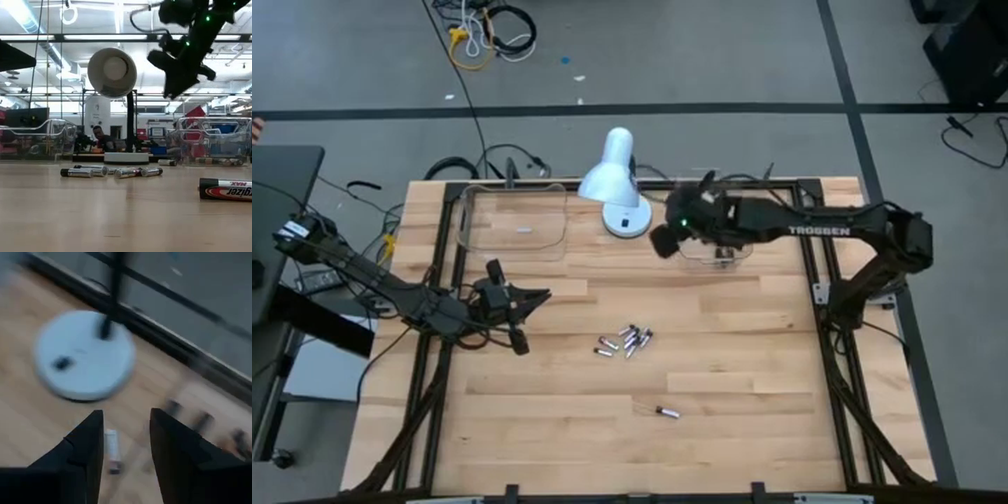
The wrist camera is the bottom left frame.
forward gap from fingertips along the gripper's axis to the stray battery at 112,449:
12.2cm
